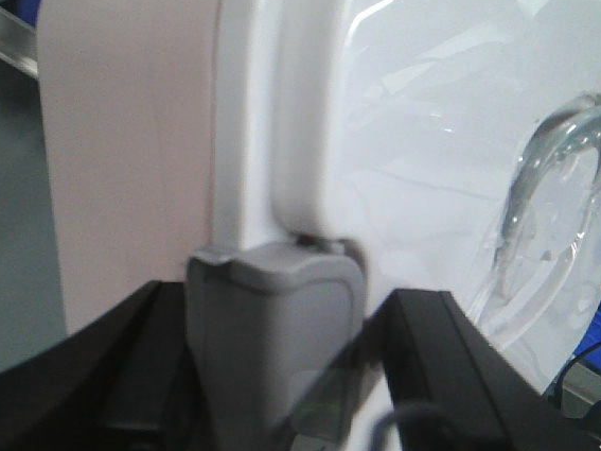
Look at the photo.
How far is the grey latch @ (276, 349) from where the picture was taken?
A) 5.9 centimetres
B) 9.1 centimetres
B
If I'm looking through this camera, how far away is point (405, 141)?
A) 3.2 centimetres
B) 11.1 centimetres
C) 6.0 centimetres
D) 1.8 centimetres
B
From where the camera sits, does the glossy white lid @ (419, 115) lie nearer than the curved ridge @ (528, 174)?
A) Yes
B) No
A
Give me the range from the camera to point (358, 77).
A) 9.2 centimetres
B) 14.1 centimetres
A
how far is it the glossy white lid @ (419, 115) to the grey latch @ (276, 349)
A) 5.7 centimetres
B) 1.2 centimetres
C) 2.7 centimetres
A
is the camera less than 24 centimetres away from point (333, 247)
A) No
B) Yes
B
